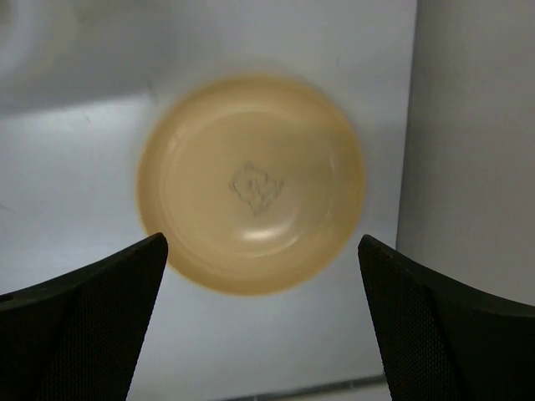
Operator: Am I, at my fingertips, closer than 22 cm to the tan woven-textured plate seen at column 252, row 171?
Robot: Yes
